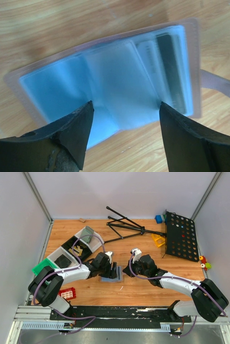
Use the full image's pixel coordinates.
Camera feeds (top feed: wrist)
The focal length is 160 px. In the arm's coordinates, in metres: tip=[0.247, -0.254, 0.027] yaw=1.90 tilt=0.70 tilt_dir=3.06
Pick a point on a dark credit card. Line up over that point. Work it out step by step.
Dark credit card: at (170, 68)
Going straight down, the gripper lands at: (126, 105)
Error right in the picture ~ 0.032 m
Error up in the picture ~ 0.038 m
Picture right, in the arm's axes = (cos(yaw), sin(yaw)) = (cos(1.90), sin(1.90)) = (-0.323, 0.946)
Picture up, in the arm's axes = (-sin(yaw), cos(yaw)) = (-0.946, -0.323)
Move = error right * picture right + error up * picture up = 0.032 * (-0.323, 0.946) + 0.038 * (-0.946, -0.323) = (-0.046, 0.018) m
New position = tip + move = (0.247, -0.254) + (-0.046, 0.018) = (0.201, -0.236) m
Distance to move = sqrt((-0.046)**2 + 0.018**2) = 0.049 m
Lined up before the move (within 0.02 m)? 0.049 >= 0.02, so no
